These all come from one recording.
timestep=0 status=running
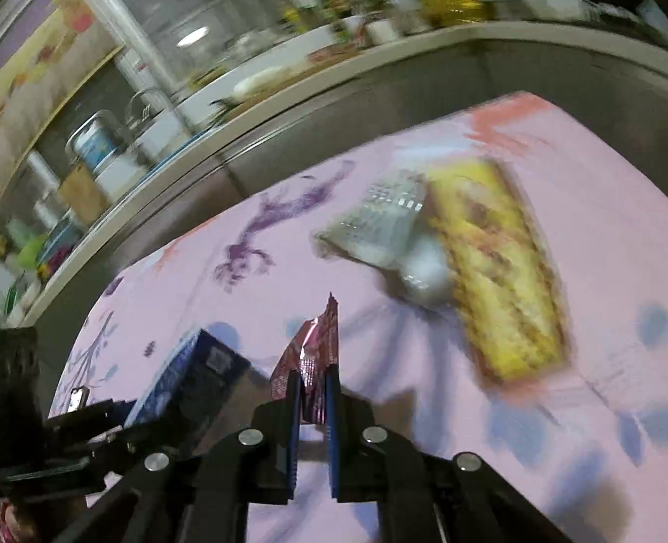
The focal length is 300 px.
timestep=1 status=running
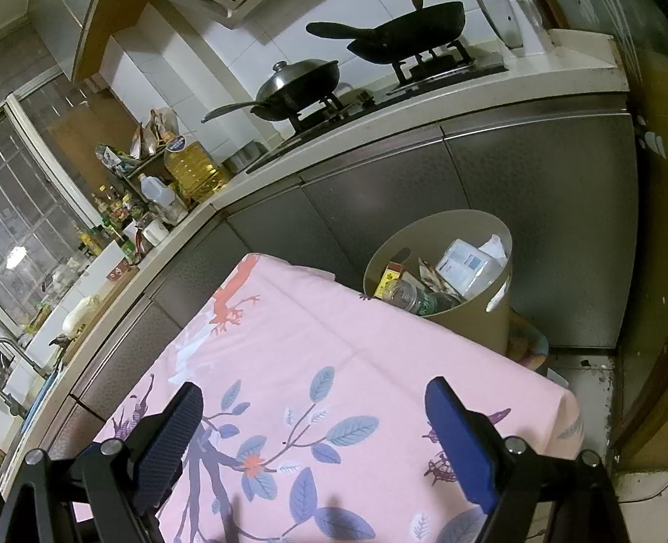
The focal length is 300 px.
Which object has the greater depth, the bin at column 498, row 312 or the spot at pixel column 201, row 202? The spot at pixel column 201, row 202.
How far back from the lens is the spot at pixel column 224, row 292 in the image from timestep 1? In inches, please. 22.9 in.
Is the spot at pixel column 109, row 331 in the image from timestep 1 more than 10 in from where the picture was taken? Yes.
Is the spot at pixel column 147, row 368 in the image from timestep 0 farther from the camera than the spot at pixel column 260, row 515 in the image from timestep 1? Yes.
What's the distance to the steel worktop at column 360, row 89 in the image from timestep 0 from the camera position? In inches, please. 25.2 in.
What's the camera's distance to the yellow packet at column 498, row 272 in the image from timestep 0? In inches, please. 6.1 in.
